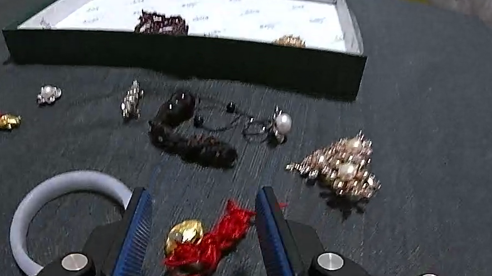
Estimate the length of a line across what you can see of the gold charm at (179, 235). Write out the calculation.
Real size ≈ 2.0 cm
Opposite edges: (164, 243), (203, 225)
Apparent size = sqrt((203 - 164)^2 + (243 - 225)^2) = 43 px
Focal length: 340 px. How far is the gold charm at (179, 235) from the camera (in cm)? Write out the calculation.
Depth = focal length * real size / apparent size = 340 * 2.0 / 43 = 15.8 cm
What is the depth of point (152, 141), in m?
0.210
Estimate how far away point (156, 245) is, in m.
0.152
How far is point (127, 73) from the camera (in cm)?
27.0
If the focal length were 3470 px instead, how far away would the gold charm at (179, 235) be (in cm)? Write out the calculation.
Depth = focal length * real size / apparent size = 3470 * 2.0 / 43 = 161.4 cm
